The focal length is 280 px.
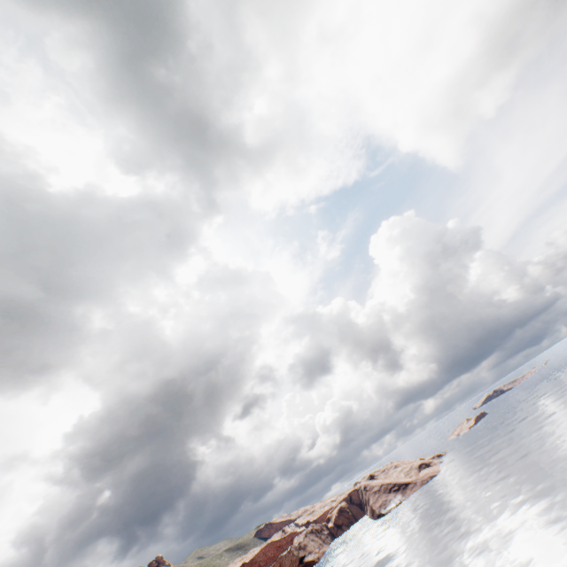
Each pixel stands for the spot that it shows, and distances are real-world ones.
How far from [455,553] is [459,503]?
23356 mm

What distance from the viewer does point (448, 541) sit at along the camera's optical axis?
170 feet

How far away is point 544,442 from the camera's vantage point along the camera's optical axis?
67312mm

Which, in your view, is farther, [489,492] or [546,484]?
[489,492]

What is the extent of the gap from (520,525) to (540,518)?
324 cm

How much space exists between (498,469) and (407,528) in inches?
1082

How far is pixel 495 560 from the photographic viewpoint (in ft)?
126

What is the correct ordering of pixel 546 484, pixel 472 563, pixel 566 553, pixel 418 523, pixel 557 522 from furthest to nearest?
pixel 418 523
pixel 546 484
pixel 472 563
pixel 557 522
pixel 566 553

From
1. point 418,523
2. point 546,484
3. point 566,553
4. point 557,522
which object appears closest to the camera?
point 566,553

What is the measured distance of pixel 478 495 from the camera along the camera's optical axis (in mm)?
62750

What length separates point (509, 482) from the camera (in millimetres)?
58906

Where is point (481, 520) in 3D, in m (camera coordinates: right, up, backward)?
(35.93, -43.00, -51.44)

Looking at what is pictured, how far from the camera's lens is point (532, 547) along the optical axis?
36.2m

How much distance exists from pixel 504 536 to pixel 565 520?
9539 mm

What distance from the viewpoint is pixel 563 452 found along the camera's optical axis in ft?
184

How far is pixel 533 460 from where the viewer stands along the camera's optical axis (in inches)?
2430

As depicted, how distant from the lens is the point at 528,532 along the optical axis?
39500mm

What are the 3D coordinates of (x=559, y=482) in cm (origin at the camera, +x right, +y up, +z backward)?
(4539, -3271, -4662)

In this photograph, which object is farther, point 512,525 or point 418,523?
point 418,523

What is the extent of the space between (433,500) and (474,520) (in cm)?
3208

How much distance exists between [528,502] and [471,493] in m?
23.8

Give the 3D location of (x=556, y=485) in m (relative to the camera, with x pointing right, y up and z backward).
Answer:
(44.44, -32.91, -46.09)

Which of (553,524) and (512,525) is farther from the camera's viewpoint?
(512,525)
